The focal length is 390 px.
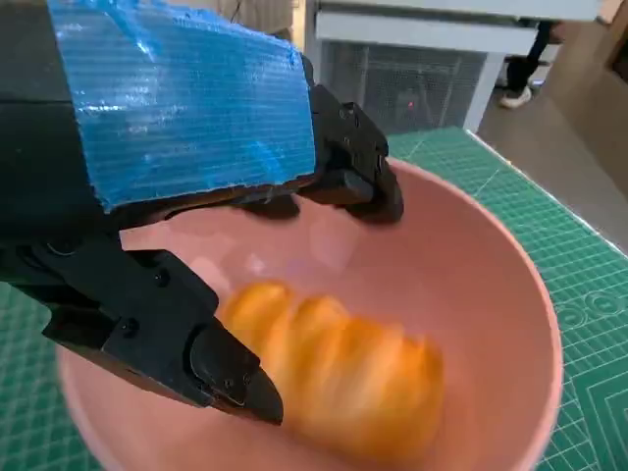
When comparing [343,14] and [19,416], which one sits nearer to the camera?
[19,416]

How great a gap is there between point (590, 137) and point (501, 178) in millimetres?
2189

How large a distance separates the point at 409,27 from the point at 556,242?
0.712m

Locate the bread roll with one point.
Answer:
[338, 378]

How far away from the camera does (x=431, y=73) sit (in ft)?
3.356

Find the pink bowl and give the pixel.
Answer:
(472, 264)

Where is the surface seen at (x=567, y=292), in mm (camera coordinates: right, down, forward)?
(193, 41, 288)

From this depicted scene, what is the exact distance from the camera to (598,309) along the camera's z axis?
0.911ft

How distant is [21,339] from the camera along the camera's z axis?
23.9 centimetres

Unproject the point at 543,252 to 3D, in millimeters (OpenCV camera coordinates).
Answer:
(193, 12, 320)

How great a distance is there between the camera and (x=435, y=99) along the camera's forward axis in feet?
3.531

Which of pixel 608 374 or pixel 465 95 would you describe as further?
pixel 465 95

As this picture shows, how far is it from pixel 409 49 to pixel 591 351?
920mm

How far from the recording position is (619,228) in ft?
5.019

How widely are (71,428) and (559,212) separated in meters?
0.413

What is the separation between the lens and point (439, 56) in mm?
979

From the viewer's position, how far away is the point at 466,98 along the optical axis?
41.11 inches

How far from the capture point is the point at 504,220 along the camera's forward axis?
0.347 m

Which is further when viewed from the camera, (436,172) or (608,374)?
(436,172)
